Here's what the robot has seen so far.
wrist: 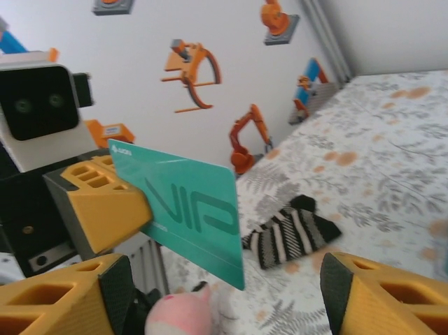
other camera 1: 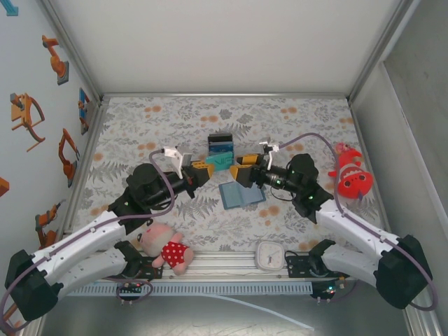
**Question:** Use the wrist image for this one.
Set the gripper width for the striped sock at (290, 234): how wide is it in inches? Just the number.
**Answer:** 4.8

